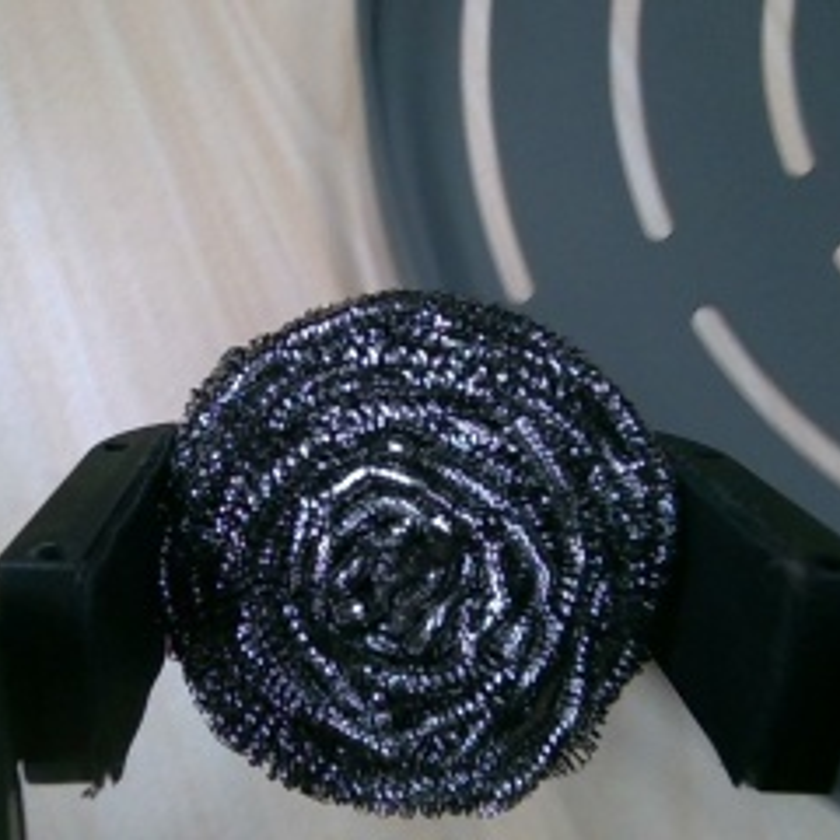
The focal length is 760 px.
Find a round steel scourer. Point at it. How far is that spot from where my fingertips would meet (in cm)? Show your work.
Where the fingertips would meet: at (384, 463), depth ~ 11.2 cm
Round steel scourer: at (414, 561), depth ~ 6.8 cm
Ahead = object depth - fingertip depth = 6.8 - 11.2 = -4.4 cm
Right of the fingertips ~ -0.1 cm
Down from the fingertips ~ 0.6 cm
Straight-line distance = sqrt(ahead**2 + right**2 + down**2) = sqrt((-4.4)**2 + (-0.1)**2 + 0.6**2) = 4.4 cm
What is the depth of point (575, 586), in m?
0.069
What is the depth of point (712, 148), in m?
0.203
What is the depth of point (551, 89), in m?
0.206
